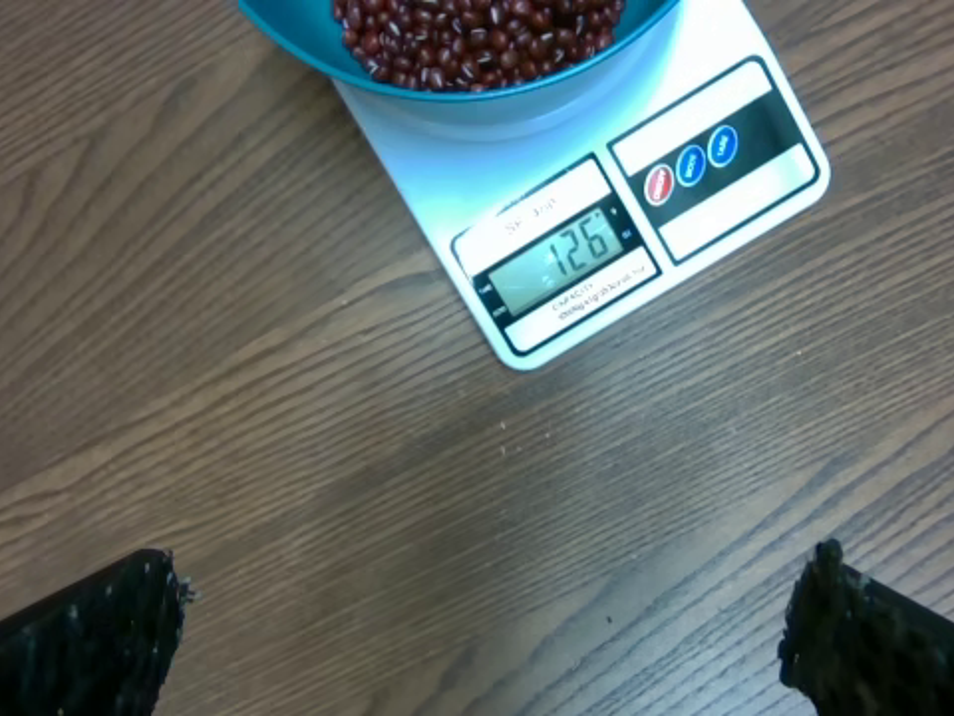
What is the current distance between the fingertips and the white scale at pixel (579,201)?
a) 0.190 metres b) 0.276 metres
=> a)
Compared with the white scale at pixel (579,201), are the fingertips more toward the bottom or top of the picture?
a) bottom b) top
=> a)
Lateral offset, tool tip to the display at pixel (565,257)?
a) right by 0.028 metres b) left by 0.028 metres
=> a)
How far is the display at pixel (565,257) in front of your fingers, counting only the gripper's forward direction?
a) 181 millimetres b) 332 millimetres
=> a)
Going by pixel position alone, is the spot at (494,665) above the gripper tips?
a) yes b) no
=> b)
